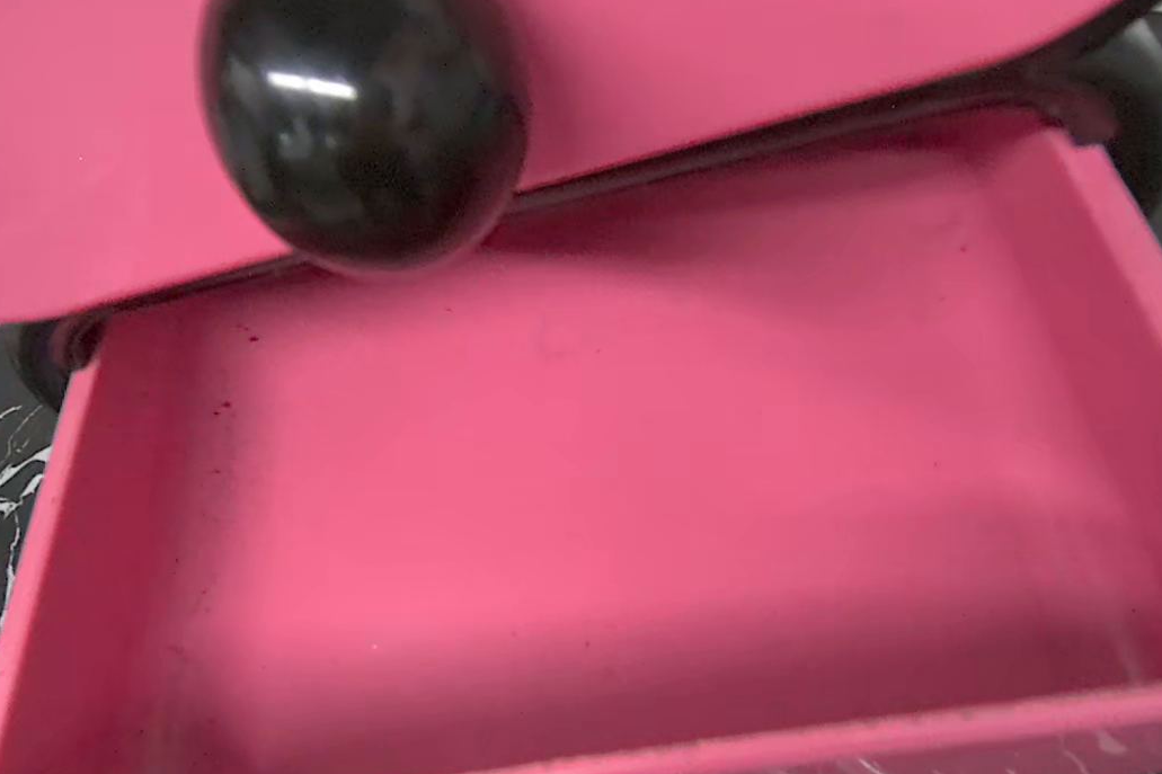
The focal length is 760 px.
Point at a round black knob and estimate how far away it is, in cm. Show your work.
Pixel: (365, 95)
Edges: (210, 120), (514, 48)
Size in pixels = sqrt((514 - 210)**2 + (120 - 48)**2) = 312 px
Real size ~ 3.0 cm
Depth = focal length * real size / size in pixels = 760 * 3.0 / 312 = 7.3 cm
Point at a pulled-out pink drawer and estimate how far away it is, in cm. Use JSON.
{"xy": [787, 499], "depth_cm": 12.4}
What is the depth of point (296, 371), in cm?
15.0
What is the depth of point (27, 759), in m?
0.11
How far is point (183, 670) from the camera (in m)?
0.14
